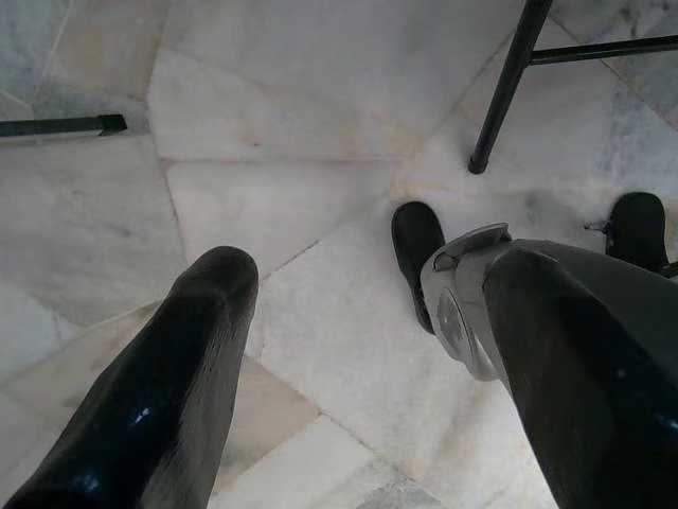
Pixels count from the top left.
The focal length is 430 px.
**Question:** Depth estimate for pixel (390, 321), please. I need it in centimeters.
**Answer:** 61.8 centimeters

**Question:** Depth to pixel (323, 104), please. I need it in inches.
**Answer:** 23.1 inches

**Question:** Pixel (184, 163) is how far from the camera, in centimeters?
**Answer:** 60.2 centimeters

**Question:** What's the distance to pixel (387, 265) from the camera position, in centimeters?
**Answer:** 61.1 centimeters

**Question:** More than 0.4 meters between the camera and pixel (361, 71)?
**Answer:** Yes

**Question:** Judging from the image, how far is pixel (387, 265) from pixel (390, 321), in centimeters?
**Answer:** 8.1 centimeters

